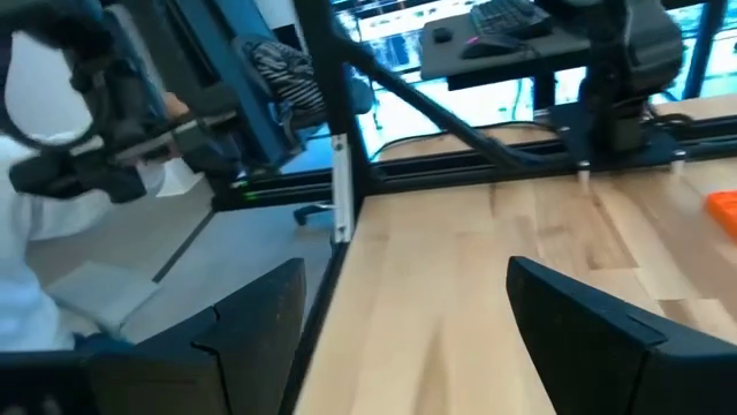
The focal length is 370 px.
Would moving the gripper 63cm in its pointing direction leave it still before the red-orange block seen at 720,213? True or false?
false
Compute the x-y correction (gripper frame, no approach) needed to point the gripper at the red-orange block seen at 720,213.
right: 344mm, down: 84mm
